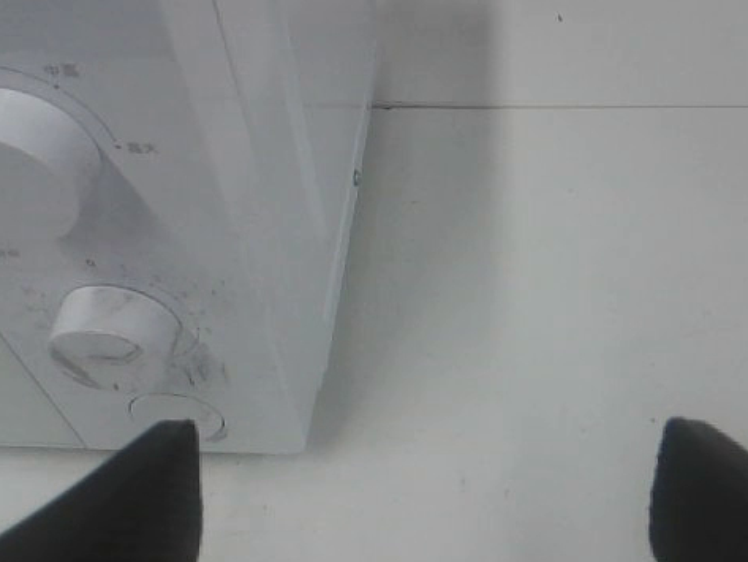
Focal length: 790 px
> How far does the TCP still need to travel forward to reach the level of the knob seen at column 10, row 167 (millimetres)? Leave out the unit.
84
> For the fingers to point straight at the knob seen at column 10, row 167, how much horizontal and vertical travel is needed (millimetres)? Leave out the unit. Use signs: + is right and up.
(-96, +28)
